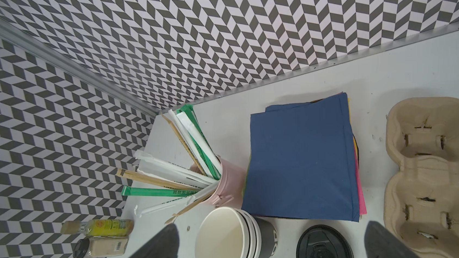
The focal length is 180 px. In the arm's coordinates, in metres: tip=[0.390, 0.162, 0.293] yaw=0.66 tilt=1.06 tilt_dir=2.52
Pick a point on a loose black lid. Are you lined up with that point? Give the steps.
Loose black lid: at (325, 254)
Where the gripper would land, going straight down: (328, 239)
Gap right in the image ≈ -0.007 m
Gap up in the image ≈ -0.019 m
Image right, in the arm's axes = (cos(yaw), sin(yaw)) = (cos(0.66), sin(0.66)) = (0.790, 0.613)
Image up, in the arm's axes = (-sin(yaw), cos(yaw)) = (-0.613, 0.790)
Move = gap right · image right + gap up · image up = -0.007 · (0.790, 0.613) + (-0.019) · (-0.613, 0.790) = (0.006, -0.019) m
Target = tip + move = (0.390, 0.162) + (0.006, -0.019) = (0.396, 0.143) m
Distance to move = √(0.006² + (-0.019)²) = 0.01992 m
Lined up (within 0.02 m)? 0.01992 < 0.02, so yes
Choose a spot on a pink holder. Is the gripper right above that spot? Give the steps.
Pink holder: at (231, 184)
Where the gripper would land, going straight down: (328, 239)
Gap right in the image ≈ -0.160 m
Gap up in the image ≈ 0.086 m
Image right, in the arm's axes = (cos(yaw), sin(yaw)) = (cos(0.66), sin(0.66)) = (0.790, 0.613)
Image up, in the arm's axes = (-sin(yaw), cos(yaw)) = (-0.613, 0.790)
Move = gap right · image right + gap up · image up = -0.160 · (0.790, 0.613) + 0.086 · (-0.613, 0.790) = (-0.179, -0.030) m
Target = tip + move = (0.390, 0.162) + (-0.179, -0.030) = (0.211, 0.132) m
Distance to move = √((-0.179)² + (-0.030)²) = 0.181 m
Lined up (within 0.02 m)? 0.181 ≥ 0.02, so no
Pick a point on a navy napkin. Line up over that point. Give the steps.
Navy napkin: at (300, 163)
Where the gripper would land, going straight down: (328, 239)
Gap right in the image ≈ -0.023 m
Gap up in the image ≈ 0.110 m
Image right, in the arm's axes = (cos(yaw), sin(yaw)) = (cos(0.66), sin(0.66)) = (0.790, 0.613)
Image up, in the arm's axes = (-sin(yaw), cos(yaw)) = (-0.613, 0.790)
Move = gap right · image right + gap up · image up = -0.023 · (0.790, 0.613) + 0.110 · (-0.613, 0.790) = (-0.086, 0.073) m
Target = tip + move = (0.390, 0.162) + (-0.086, 0.073) = (0.304, 0.235) m
Distance to move = √((-0.086)² + 0.073²) = 0.113 m
Lined up already (within 0.02 m)? 0.113 ≥ 0.02, so no
